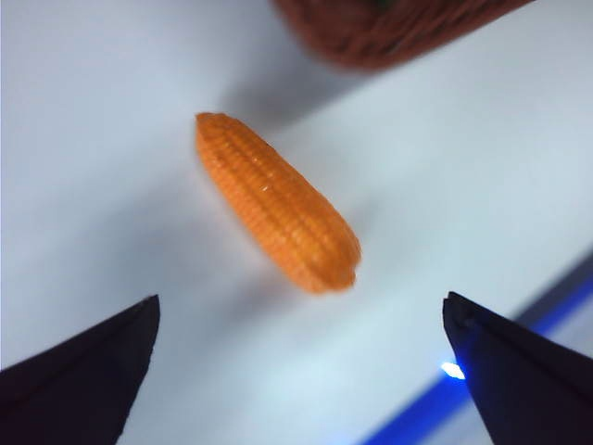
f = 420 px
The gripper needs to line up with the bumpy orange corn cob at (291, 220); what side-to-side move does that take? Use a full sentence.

Lining my fingers up with the bumpy orange corn cob at (291, 220) takes a sideways move of 0.6 centimetres left.

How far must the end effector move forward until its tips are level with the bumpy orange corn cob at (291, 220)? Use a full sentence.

For the fingertips to be even with the bumpy orange corn cob at (291, 220), the arm must advance 9.2 centimetres.

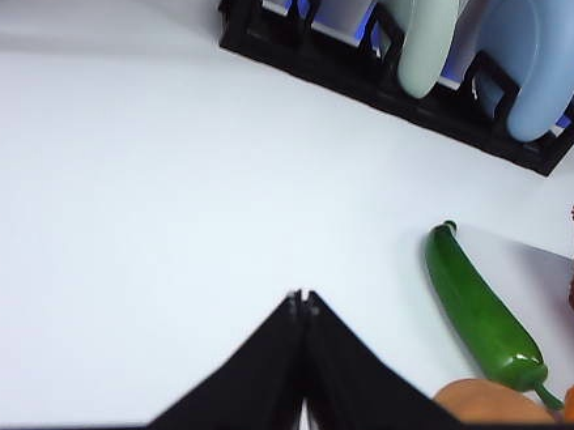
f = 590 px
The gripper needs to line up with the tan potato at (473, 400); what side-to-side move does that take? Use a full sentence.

Lining my fingers up with the tan potato at (473, 400) takes a sideways move of 6.8 centimetres right.

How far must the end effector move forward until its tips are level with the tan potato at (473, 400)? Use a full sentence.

For the fingertips to be even with the tan potato at (473, 400), the arm must advance 7.8 centimetres.

